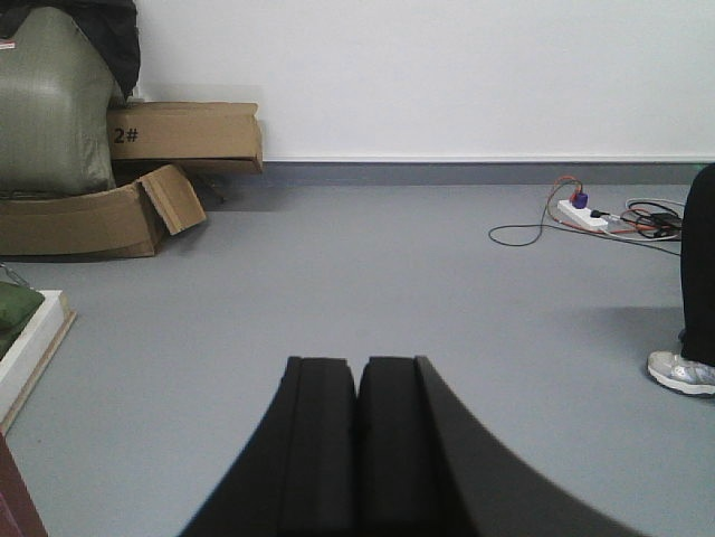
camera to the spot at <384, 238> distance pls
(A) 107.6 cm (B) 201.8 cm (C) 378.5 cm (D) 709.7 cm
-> B
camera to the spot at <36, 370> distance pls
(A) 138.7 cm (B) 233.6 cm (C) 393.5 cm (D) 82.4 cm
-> A
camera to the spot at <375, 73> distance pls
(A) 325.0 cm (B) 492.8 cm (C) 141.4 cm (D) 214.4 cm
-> D
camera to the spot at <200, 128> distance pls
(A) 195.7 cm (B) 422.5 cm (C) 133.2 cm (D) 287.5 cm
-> A
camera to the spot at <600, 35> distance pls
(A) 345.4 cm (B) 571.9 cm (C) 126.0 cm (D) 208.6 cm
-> D
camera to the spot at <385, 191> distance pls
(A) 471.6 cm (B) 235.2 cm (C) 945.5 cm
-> B
